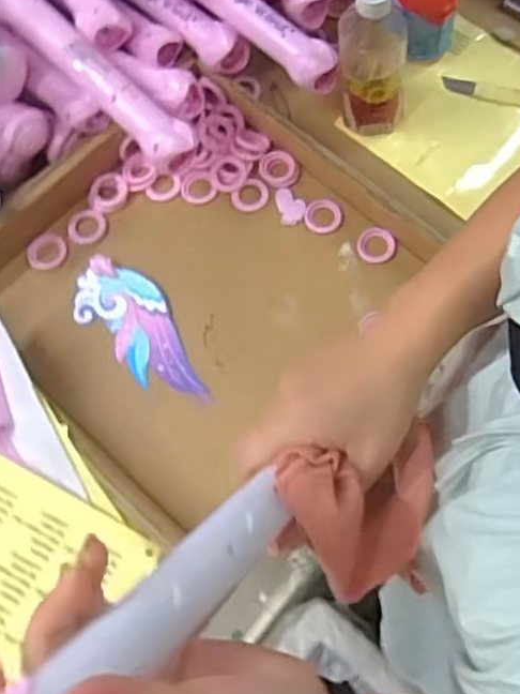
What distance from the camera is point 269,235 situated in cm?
74.1

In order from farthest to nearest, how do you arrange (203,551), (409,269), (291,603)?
1. (409,269)
2. (291,603)
3. (203,551)

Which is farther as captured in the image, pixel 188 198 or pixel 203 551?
pixel 188 198

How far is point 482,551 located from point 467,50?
25.60 inches

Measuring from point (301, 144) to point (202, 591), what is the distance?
512mm

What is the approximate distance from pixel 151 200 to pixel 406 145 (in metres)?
0.273

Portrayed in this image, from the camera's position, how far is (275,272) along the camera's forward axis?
0.730 meters

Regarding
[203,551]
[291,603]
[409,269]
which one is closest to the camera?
[203,551]

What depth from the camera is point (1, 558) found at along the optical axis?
640 mm

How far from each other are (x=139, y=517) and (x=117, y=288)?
219 millimetres

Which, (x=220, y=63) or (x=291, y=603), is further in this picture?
(x=220, y=63)

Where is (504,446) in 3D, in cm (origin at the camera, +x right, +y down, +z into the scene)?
(10.8, 4.3, 31.8)

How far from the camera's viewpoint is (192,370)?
71.3 centimetres

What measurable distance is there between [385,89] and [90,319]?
0.362m

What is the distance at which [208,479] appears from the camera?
2.190 ft

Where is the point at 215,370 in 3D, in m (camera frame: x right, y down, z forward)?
(-0.038, 0.018, 0.711)

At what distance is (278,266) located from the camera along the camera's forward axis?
28.81 inches

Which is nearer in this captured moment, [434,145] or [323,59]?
[323,59]

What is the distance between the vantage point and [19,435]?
66.5 cm

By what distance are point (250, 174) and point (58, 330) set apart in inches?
9.48

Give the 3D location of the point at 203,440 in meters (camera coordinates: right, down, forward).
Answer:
(-0.046, 0.079, 0.684)

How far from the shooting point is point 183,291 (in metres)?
0.738

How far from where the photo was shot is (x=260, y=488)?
0.367 meters
